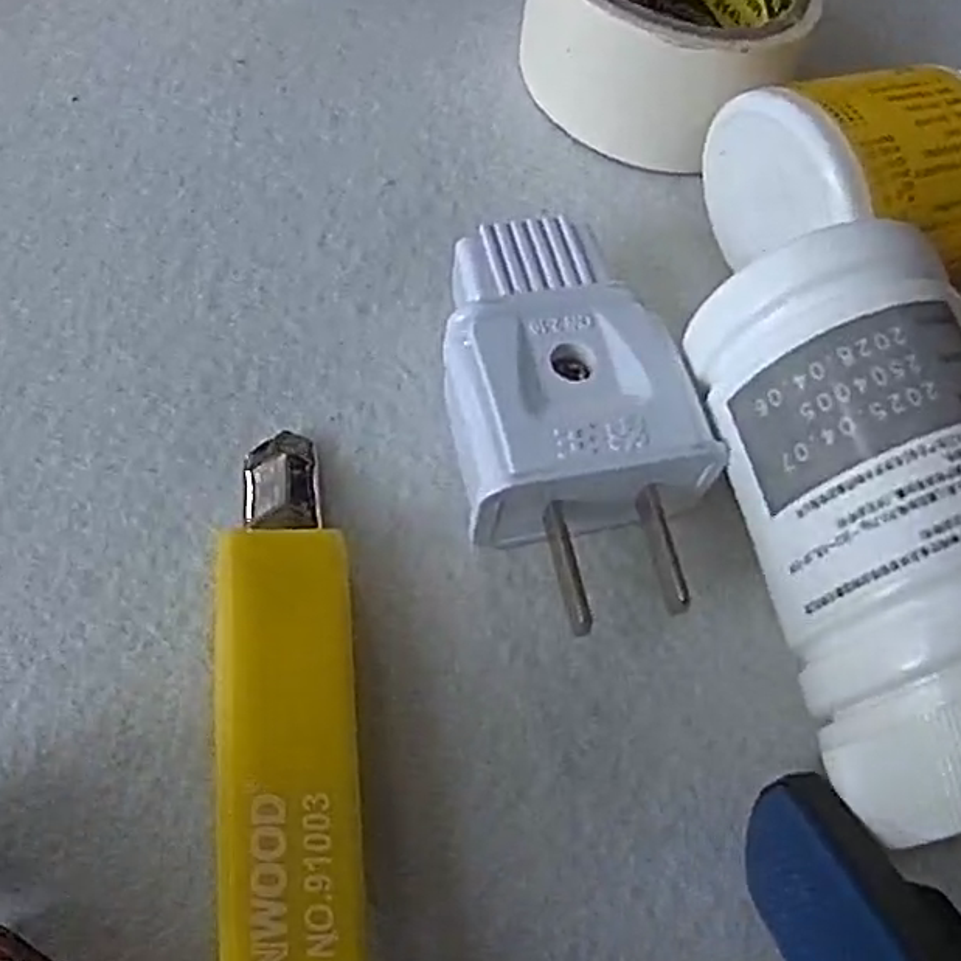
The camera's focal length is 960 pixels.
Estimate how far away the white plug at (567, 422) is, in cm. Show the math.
Physical size ~ 3.2 cm
Edges: (454, 444), (699, 398)
Size in the image = sqrt((699 - 454)**2 + (444 - 398)**2) = 249 px
Distance = focal length * physical size / size in the image = 960 * 3.2 / 249 = 12.3 cm
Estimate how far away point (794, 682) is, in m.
0.117
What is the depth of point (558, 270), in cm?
12.3
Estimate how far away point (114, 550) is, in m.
0.126
